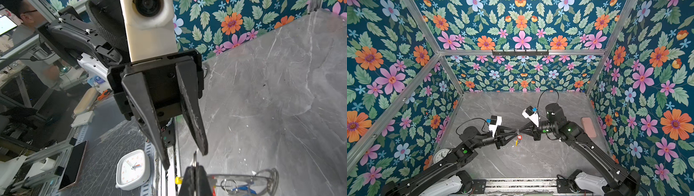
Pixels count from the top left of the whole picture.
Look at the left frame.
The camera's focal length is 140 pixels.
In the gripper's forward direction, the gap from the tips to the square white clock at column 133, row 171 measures 22.2 cm.
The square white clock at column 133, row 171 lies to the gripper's left.
